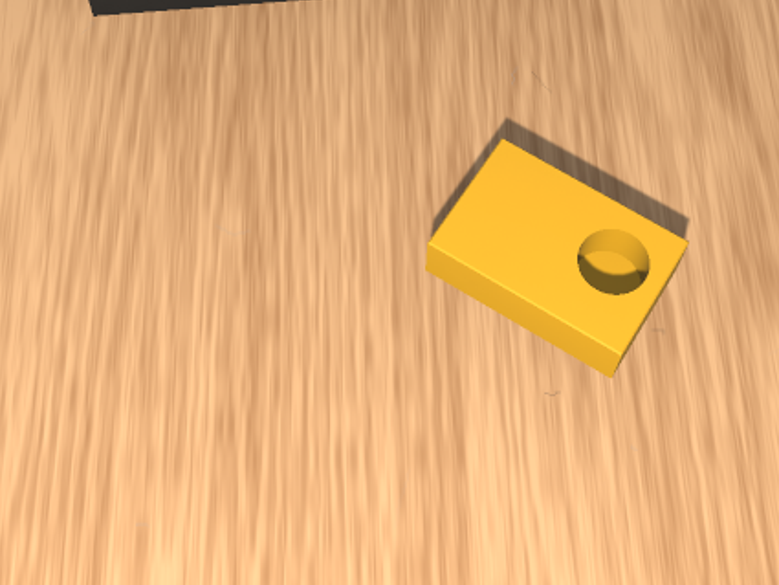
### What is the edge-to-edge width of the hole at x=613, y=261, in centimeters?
2.1 centimeters.

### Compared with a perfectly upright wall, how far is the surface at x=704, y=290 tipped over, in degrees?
90 deg.

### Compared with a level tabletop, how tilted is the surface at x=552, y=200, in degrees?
0 deg.

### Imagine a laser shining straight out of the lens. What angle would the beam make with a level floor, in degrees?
66 deg.

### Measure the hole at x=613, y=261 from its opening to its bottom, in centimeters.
1.4 centimeters.

